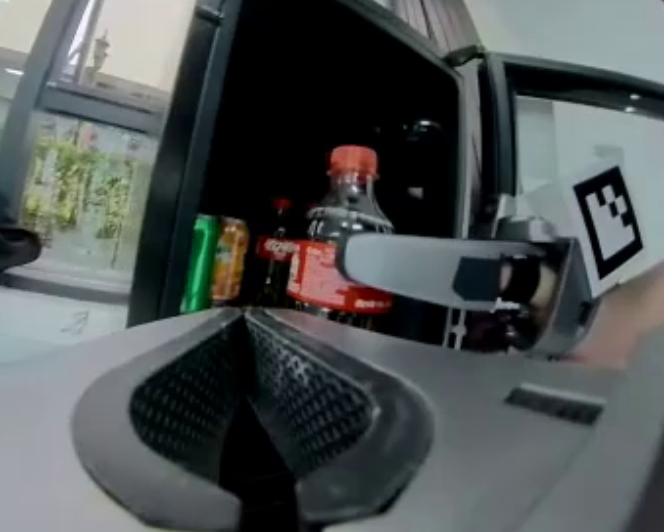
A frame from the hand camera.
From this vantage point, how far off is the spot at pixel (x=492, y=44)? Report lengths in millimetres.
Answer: 689 millimeters or so.
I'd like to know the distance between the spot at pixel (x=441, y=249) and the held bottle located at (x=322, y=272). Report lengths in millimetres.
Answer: Estimated: 137 millimeters.
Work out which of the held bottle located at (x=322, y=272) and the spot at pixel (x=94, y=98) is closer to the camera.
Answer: Should be the held bottle located at (x=322, y=272).
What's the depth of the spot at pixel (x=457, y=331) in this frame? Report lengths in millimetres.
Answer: Estimated at 379 millimeters.
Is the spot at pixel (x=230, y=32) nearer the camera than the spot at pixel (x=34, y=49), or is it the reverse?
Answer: The spot at pixel (x=230, y=32) is nearer the lens.
